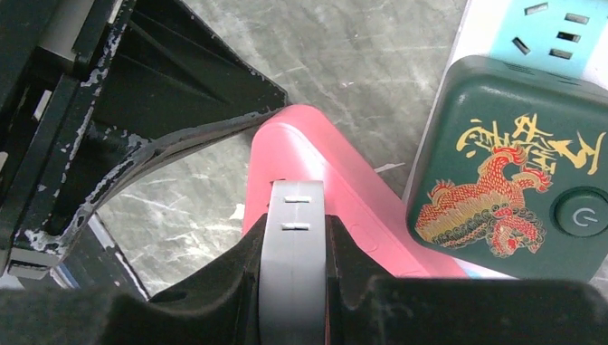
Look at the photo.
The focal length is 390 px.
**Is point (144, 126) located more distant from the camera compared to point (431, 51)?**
No

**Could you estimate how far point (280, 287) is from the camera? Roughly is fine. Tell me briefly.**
Looking through the camera, point (280, 287) is about 10 centimeters away.

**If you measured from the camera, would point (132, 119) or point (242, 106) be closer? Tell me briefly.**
Of point (132, 119) and point (242, 106), the one in front from the camera's view is point (132, 119).

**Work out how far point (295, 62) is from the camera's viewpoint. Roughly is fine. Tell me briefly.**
In camera coordinates, point (295, 62) has a depth of 20 centimeters.

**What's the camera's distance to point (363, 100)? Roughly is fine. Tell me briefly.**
Point (363, 100) appears at a camera distance of 20 centimeters.

